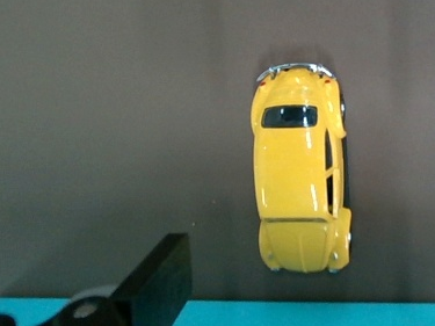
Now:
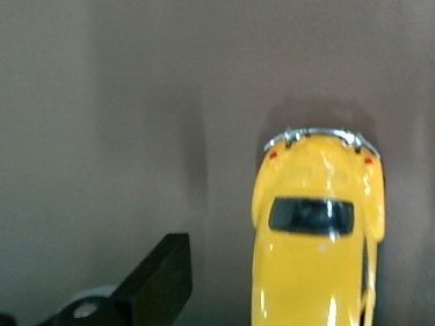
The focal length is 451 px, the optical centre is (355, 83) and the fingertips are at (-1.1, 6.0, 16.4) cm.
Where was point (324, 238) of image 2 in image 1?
[298, 129]
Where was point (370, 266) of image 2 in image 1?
[333, 150]
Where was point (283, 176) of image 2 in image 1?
[270, 95]
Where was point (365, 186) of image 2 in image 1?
[326, 97]
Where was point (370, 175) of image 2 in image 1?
[329, 90]
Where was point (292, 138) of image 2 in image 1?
[276, 72]
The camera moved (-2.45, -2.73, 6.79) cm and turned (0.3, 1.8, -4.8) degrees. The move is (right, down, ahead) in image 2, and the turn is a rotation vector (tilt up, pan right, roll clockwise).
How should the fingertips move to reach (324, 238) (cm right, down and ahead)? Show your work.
Match in image 1: (298, 129)
Lens distortion: small
Corrected for the turn = (298, 129) rotated by (-0.3, -1.8, 4.8) degrees = (280, 126)
Shift in y = 126 - 238 = -112 px
Pixels from centre = 126 - 83 = 43 px
Depth = (focal length * move down - pixels from centre * move ahead) / shift = (451 * (-2.73) - 43 * 6.79) / (-112) = (-1231.23 - 291.97) / (-112) = -1523.2 / (-112) = 13.6 cm
Right of the camera = (x - centre x) * depth / focal length = (324 - 355) * 13.6 / 451 = -0.9 cm
Down from the camera = (y - centre y) * depth / focal length = (238 - 83) * 13.6 / 451 = 4.7 cm
From the fingertips = (right, down, depth) - fingertips = (-0.9, 4.7, 13.6) - (-1.1, 6.0, 16.4) = (0.2, -1.3, -2.8) cm
Would closing now pinch that exact spot? maybe
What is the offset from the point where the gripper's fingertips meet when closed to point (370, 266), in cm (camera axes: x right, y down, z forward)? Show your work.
Match in image 1: (333, 150)
Lens distortion: small
Corrected for the turn = (333, 150) rotated by (-0.3, -1.8, 4.8) degrees = (313, 150)
Shift in y = 150 - 266 = -116 px
Pixels from centre = 150 - 83 = 67 px
Depth = (focal length * move down - pixels from centre * move ahead) / shift = (451 * (-2.73) - 67 * 6.79) / (-116) = (-1231.23 - 454.93) / (-116) = -1686.16 / (-116) = 14.5 cm
Right of the camera = (x - centre x) * depth / focal length = (370 - 355) * 14.5 / 451 = 0.5 cm
Down from the camera = (y - centre y) * depth / focal length = (266 - 83) * 14.5 / 451 = 5.9 cm
From the fingertips = (right, down, depth) - fingertips = (0.5, 5.9, 14.5) - (-1.1, 6.0, 16.4) = (1.6, -0.1, -1.9) cm
Would closing now pinch that exact spot? yes
